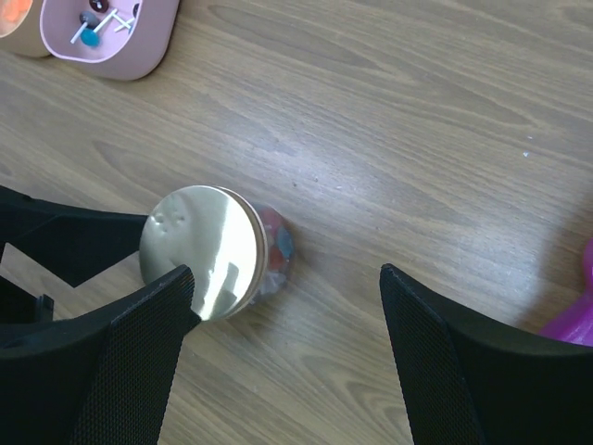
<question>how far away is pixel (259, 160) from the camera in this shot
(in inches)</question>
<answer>11.1 in</answer>
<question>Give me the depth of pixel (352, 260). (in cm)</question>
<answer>25.6 cm</answer>
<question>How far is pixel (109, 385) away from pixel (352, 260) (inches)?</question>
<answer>7.5 in</answer>
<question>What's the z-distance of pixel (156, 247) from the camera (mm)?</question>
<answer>213 mm</answer>
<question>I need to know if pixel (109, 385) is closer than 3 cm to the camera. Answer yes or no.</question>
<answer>no</answer>
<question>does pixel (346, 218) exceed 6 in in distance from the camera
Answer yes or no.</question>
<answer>yes</answer>
